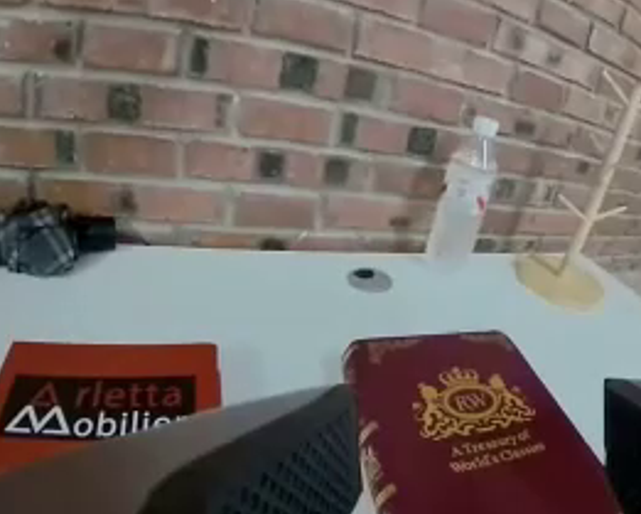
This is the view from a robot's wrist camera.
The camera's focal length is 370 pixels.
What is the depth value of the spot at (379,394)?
278 millimeters
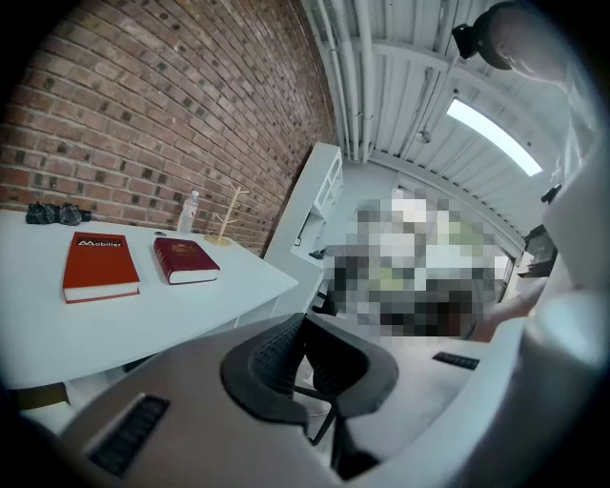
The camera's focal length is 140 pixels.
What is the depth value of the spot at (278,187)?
1268 millimeters
